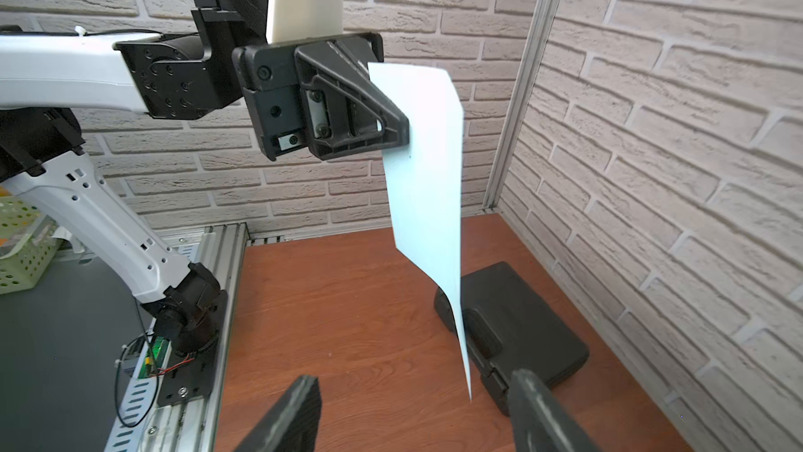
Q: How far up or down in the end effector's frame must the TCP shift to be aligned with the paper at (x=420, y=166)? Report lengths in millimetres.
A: Up 36 mm.
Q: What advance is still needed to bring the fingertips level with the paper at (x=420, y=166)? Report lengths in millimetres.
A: Roughly 107 mm.
